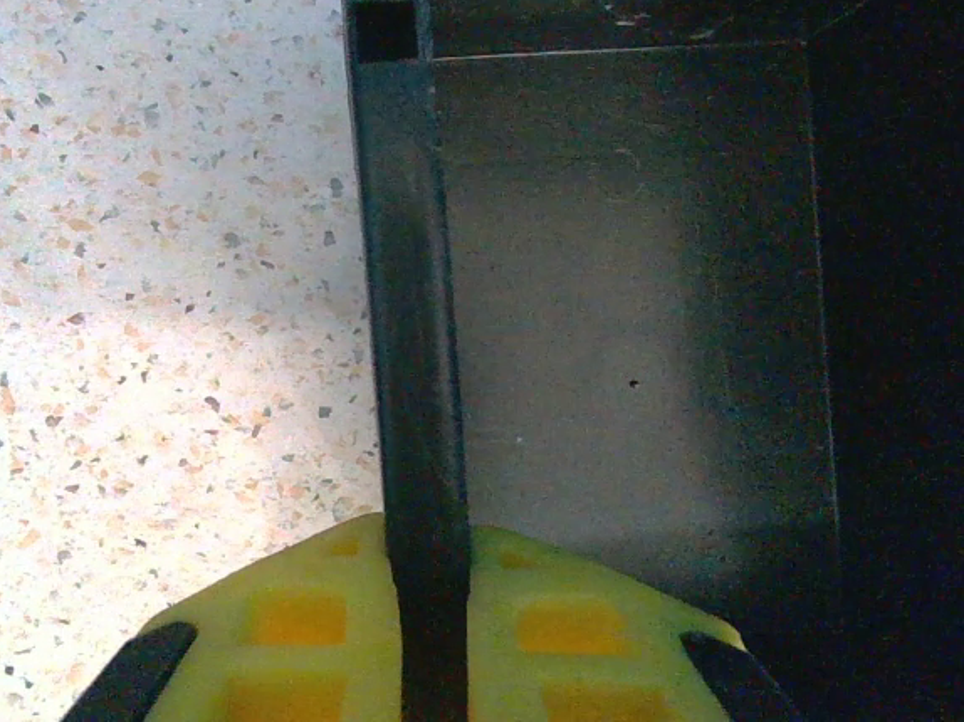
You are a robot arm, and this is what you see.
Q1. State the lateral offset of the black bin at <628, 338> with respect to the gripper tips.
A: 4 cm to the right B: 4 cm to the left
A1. A

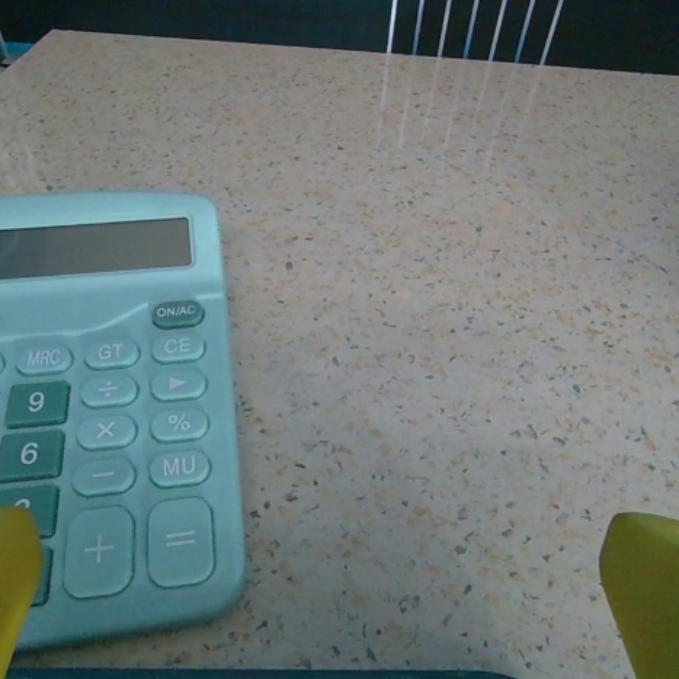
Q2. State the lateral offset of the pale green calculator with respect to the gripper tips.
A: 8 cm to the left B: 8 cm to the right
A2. A

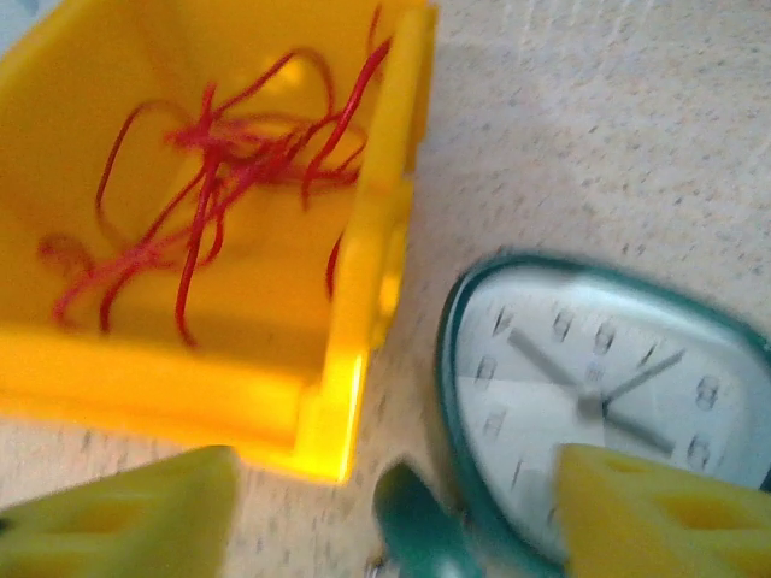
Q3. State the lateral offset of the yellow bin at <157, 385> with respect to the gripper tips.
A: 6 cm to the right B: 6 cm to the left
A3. B

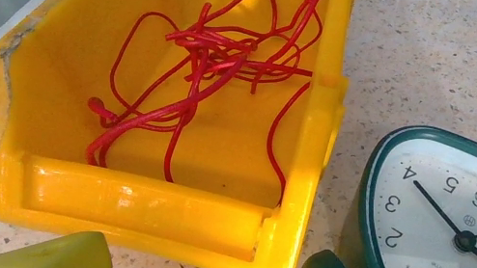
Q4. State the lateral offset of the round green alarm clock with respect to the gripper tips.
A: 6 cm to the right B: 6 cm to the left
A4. A

